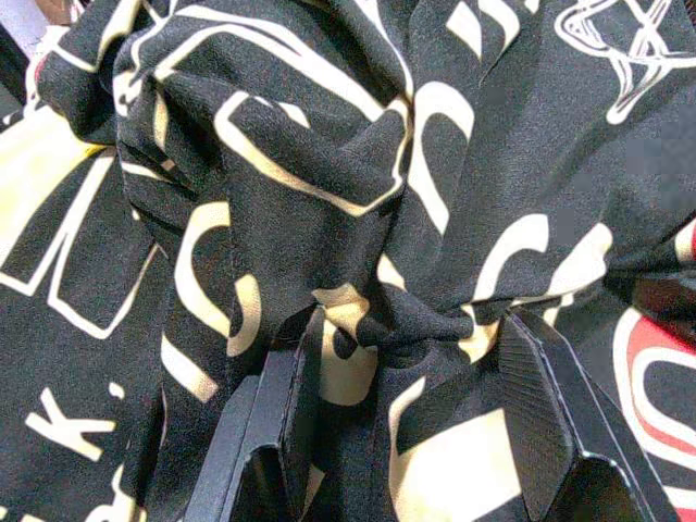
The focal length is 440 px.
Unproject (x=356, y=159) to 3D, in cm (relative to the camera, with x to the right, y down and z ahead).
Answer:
(0.0, -1.9, 8.3)

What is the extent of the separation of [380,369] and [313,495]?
3.0 cm

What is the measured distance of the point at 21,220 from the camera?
4.71 inches

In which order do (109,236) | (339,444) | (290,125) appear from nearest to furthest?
(290,125)
(339,444)
(109,236)

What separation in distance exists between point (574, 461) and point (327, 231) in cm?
5.6

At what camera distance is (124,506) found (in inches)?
3.81

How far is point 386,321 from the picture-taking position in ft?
0.301

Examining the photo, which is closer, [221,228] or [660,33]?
[221,228]

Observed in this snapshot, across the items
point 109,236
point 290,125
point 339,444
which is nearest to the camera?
point 290,125

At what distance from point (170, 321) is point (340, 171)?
45 millimetres

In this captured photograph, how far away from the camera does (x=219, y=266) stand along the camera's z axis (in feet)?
0.289

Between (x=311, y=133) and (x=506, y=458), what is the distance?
0.074m

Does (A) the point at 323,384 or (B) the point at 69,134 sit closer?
(A) the point at 323,384

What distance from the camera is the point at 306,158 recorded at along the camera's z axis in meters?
0.078

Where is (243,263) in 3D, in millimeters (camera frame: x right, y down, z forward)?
(-21, 0, 84)

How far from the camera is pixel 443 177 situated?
0.090m

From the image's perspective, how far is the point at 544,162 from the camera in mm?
101

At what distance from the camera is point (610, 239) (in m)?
0.105

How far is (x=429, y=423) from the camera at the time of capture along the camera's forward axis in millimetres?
94

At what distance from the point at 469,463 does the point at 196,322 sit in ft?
0.201

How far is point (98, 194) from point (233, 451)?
87 mm

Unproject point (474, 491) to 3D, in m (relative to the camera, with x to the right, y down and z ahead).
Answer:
(0.023, 0.044, 0.087)
